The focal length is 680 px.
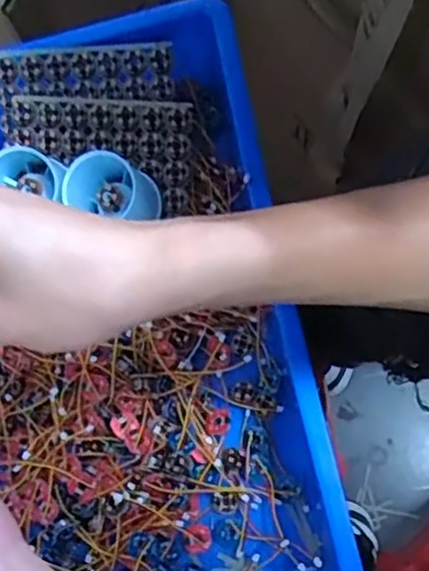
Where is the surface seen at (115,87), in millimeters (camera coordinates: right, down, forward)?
(-74, -144, 524)

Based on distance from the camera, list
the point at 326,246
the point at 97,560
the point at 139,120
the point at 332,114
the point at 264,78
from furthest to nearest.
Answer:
the point at 264,78, the point at 332,114, the point at 139,120, the point at 97,560, the point at 326,246

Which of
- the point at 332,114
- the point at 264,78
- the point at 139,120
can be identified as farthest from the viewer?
the point at 264,78

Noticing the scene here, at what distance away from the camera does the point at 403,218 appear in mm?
273

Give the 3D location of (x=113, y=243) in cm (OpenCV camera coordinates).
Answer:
(-3.9, -1.5, 26.1)

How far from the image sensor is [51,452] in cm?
48.3

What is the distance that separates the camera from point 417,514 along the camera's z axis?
901 millimetres

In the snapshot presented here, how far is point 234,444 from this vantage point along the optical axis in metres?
0.500

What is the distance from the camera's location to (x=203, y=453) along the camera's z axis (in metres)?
0.484

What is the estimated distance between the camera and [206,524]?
47.8cm

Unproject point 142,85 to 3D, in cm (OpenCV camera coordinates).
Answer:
(-5.4, -14.5, 52.5)

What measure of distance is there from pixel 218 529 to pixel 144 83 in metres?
0.332

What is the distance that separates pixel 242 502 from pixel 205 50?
0.330 meters

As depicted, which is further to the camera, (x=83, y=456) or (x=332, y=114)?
(x=332, y=114)

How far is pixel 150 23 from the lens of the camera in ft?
1.718

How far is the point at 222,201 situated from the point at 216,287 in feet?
0.892

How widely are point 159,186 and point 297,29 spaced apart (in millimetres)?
210

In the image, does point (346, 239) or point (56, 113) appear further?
point (56, 113)

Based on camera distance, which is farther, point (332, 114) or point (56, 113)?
point (332, 114)

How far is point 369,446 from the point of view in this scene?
3.054 feet

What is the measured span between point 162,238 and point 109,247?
0.069 feet

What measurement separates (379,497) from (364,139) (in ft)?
1.644

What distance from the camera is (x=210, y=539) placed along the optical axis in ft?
1.559
